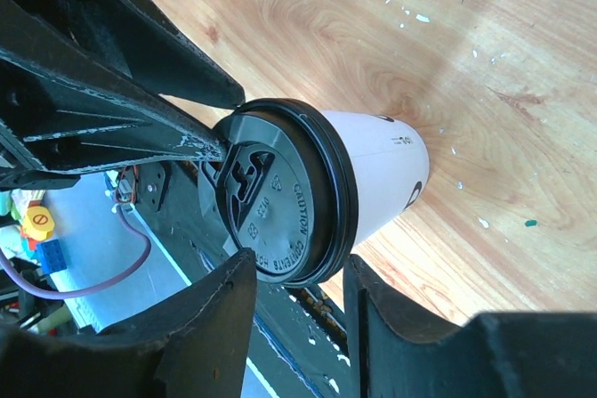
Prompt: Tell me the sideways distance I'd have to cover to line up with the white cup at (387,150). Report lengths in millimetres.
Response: In the left-right direction, the white cup at (387,150) is displaced from the claw by 43 millimetres to the right.

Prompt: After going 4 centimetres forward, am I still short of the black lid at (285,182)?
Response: no

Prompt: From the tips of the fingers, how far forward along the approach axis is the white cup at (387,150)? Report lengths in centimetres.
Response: For the fingertips to be even with the white cup at (387,150), the arm must advance 6.5 centimetres.

